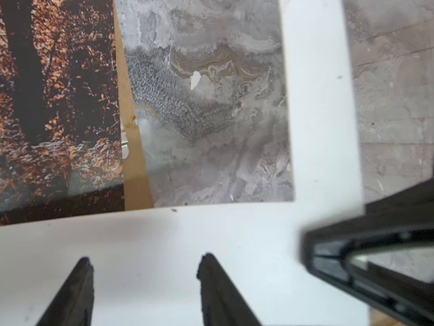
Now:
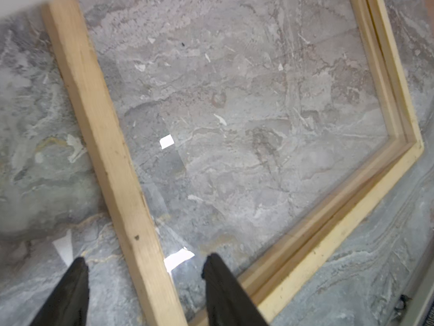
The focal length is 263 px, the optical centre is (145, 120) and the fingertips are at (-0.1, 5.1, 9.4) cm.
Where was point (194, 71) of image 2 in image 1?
[370, 144]
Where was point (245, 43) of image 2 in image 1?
[401, 135]
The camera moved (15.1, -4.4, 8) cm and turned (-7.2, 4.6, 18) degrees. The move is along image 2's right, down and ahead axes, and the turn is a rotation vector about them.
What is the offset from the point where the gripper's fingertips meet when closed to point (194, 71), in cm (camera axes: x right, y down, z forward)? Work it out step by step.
Same point in image 1: (370, 144)
Lens distortion: small
Without the rotation = (370, 144) rotated by (7.2, -4.6, -18) degrees = (330, 47)
Disparity in x = 330 - 194 = 136 px
Pixels from centre = 330 - 145 = 185 px
Depth = (focal length * move right - pixels from centre * move ahead) / disparity = (263 * 15.1 - 185 * 8) / 136 = (3971.3 - 1480) / 136 = 2491.3 / 136 = 18.3 cm
Right of the camera: about 3.4 cm
Down from the camera: about -3.2 cm
Offset = (right, down, depth) - fingertips = (3.4, -3.2, 18.3) - (-0.1, 5.1, 9.4) = (3.5, -8.3, 8.9) cm
Is that point where the fingertips would close? no
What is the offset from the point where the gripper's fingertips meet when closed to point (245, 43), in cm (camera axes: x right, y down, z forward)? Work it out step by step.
Same point in image 1: (401, 135)
Lens distortion: small
Without the rotation = (401, 135) rotated by (7.2, -4.6, -18) degrees = (355, 30)
Disparity in x = 355 - 245 = 110 px
Pixels from centre = 355 - 145 = 210 px
Depth = (focal length * move right - pixels from centre * move ahead) / disparity = (263 * 15.1 - 210 * 8) / 110 = (3971.3 - 1680) / 110 = 2291.3 / 110 = 20.8 cm
Right of the camera: about 7.9 cm
Down from the camera: about -5.7 cm
Offset = (right, down, depth) - fingertips = (7.9, -5.7, 20.8) - (-0.1, 5.1, 9.4) = (8.0, -10.8, 11.4) cm
Is that point where the fingertips would close? no
